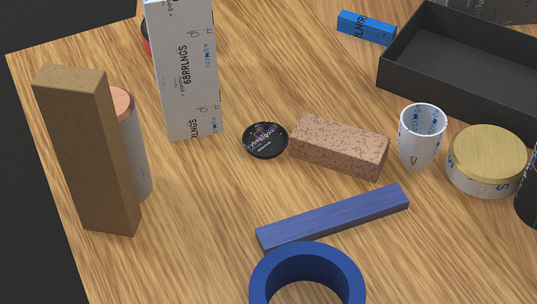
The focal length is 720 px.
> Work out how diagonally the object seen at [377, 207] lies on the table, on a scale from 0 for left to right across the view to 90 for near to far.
approx. 21°
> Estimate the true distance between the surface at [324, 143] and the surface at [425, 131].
approx. 0.114 metres
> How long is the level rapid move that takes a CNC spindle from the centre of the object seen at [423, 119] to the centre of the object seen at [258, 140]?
approx. 0.169 metres
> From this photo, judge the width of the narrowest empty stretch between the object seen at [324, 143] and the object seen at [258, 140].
approx. 0.005 metres
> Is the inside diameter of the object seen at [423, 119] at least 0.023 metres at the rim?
yep
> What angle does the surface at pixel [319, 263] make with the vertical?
approx. 0°
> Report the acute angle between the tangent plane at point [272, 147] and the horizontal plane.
approx. 0°
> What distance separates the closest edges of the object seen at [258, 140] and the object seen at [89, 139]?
approx. 0.137 metres
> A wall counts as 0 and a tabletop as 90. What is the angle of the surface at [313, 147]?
approx. 1°
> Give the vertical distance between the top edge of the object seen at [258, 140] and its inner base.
approx. 0.009 metres
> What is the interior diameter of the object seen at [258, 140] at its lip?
approx. 0.050 metres
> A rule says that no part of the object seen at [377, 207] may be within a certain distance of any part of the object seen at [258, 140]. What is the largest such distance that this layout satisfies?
approx. 0.086 metres
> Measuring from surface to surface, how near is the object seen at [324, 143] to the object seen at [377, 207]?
approx. 0.015 metres
